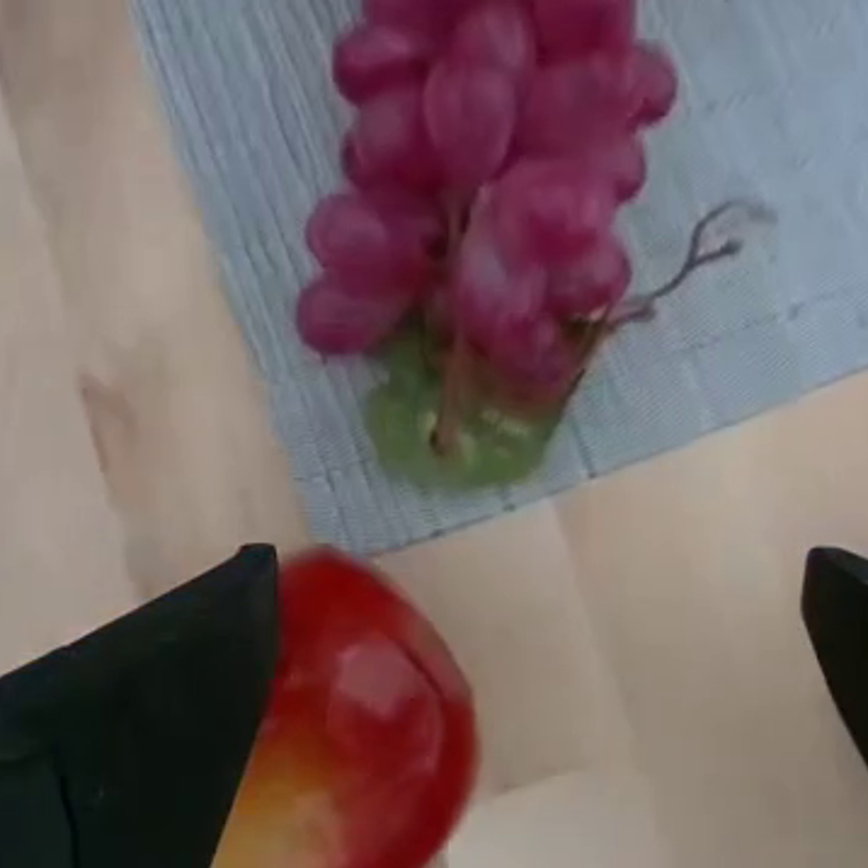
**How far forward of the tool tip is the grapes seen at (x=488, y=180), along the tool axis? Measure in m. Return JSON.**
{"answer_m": 0.051}

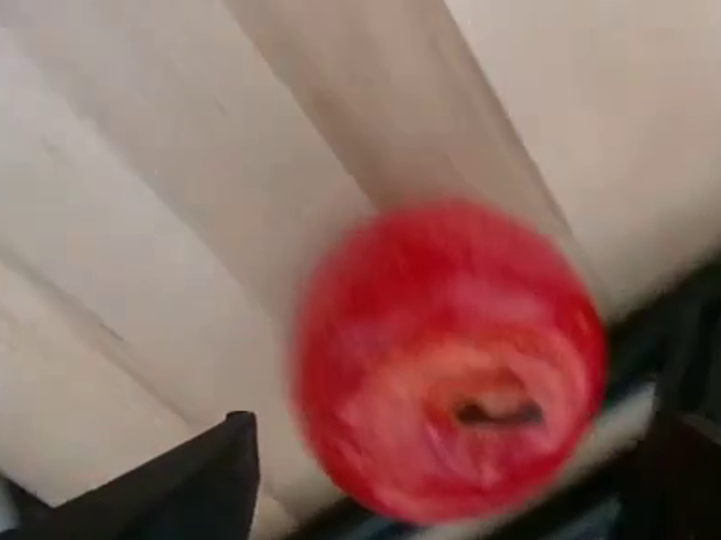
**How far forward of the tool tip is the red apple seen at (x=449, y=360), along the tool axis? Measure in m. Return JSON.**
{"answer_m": 0.026}

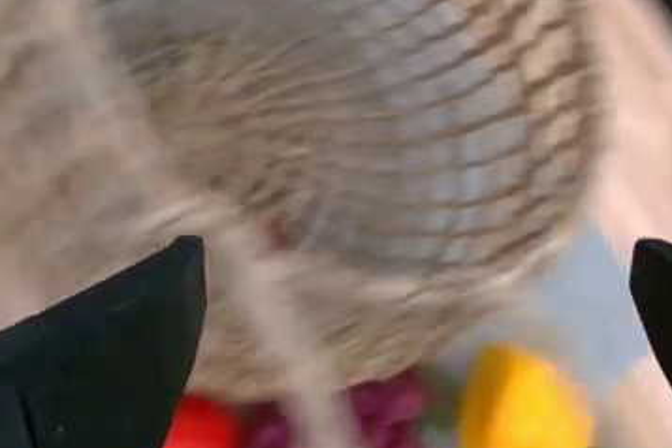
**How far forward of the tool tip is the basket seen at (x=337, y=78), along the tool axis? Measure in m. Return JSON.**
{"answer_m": 0.353}

